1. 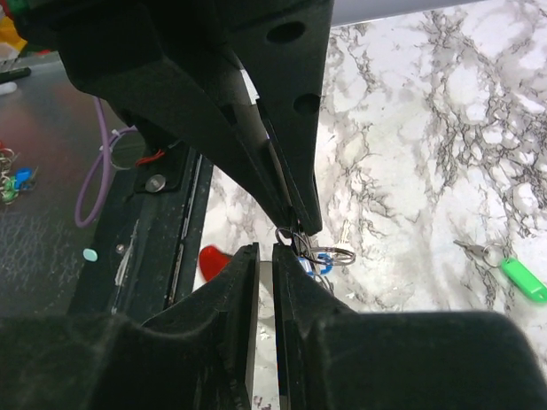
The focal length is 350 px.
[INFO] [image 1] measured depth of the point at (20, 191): 0.553 m
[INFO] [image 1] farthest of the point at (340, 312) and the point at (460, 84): the point at (460, 84)
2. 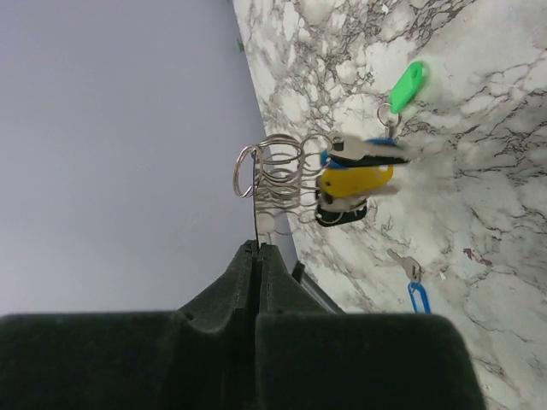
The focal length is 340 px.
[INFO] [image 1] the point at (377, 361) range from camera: 0.030 m
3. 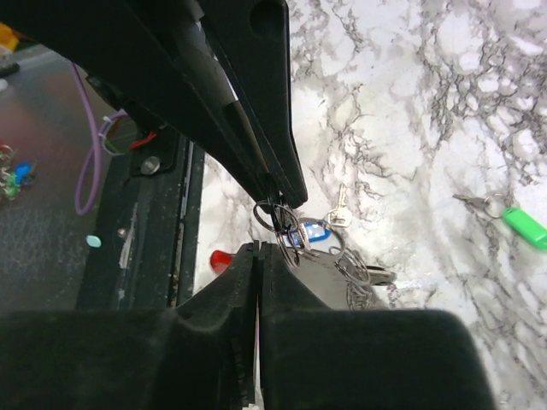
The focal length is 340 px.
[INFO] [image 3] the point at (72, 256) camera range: 0.440 m
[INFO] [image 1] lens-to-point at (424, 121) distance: 0.450 m
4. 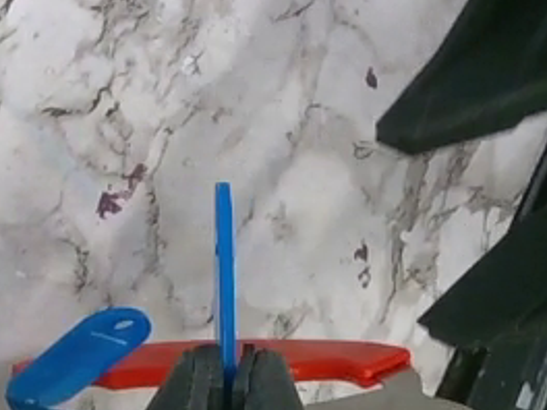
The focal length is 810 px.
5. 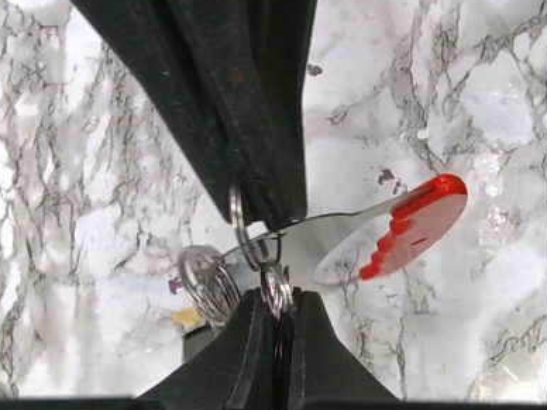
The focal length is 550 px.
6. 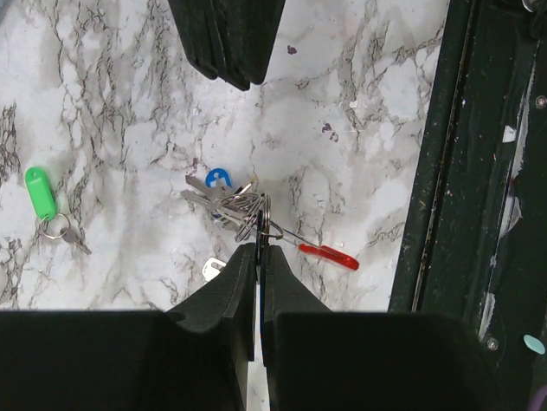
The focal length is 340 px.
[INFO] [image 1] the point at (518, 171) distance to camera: 0.381 m
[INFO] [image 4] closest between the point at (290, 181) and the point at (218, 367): the point at (218, 367)
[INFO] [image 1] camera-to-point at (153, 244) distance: 0.442 m
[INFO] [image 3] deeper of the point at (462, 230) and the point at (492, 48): the point at (492, 48)
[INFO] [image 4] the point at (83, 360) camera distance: 0.218 m
